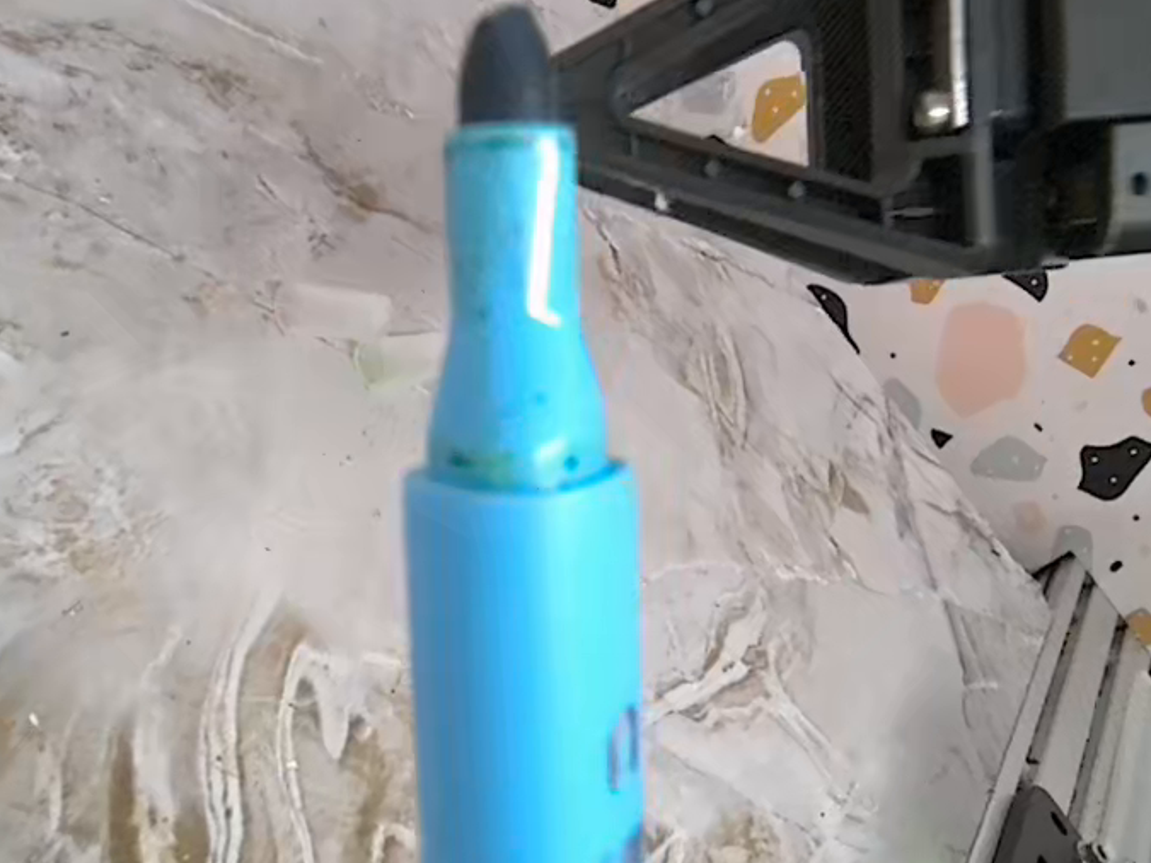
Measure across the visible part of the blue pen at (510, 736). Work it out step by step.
Actual size ≈ 1.2 cm
Opposite edges: (418, 740), (640, 732)
Size in the image = √((640 - 418)² + (740 - 732)²) = 222 px
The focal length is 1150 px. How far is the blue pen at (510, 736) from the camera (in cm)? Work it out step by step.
Distance from the camera = focal length × actual size / size in the image = 1150 × 1.2 / 222 = 6.2 cm
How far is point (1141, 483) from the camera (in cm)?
65.1
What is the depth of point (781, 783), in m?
0.41
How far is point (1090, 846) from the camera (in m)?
0.50
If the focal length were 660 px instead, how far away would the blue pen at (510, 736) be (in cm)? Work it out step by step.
Distance from the camera = focal length × actual size / size in the image = 660 × 1.2 / 222 = 3.6 cm
